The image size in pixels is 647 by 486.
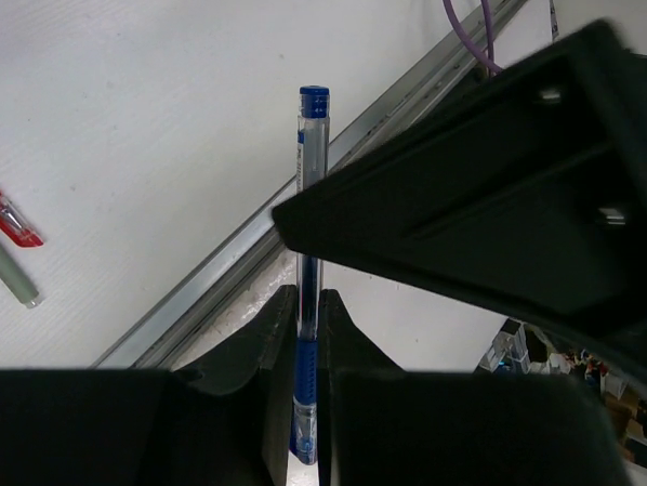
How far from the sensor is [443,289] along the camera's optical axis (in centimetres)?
10.1

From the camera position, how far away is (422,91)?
480 millimetres

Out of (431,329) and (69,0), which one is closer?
(69,0)

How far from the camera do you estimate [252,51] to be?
1.095 ft

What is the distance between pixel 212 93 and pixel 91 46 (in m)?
0.085

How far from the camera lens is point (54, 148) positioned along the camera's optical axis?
26.1 cm

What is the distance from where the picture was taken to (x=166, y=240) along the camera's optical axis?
324mm

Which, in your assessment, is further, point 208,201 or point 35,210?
point 208,201

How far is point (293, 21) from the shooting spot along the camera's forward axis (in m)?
0.352

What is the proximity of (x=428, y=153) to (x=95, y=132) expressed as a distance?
0.251 m

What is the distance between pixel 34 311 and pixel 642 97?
0.326 meters

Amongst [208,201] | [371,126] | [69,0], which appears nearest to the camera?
[69,0]

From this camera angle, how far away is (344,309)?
119 millimetres

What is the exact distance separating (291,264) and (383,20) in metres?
0.259

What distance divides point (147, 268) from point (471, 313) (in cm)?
55.1

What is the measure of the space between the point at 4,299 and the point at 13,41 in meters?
0.153

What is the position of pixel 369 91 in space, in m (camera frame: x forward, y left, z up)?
(0.429, -0.047, 0.153)

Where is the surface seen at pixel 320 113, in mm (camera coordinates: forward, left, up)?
(117, 1, 36)

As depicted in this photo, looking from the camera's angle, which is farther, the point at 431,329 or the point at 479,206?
the point at 431,329

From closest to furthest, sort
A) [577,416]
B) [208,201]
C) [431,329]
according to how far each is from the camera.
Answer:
1. [577,416]
2. [208,201]
3. [431,329]

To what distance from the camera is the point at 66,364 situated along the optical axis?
29.6 cm

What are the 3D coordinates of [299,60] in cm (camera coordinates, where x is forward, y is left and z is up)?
(36.4, 2.1, 15.8)

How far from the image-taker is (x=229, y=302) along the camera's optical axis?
37.9 cm
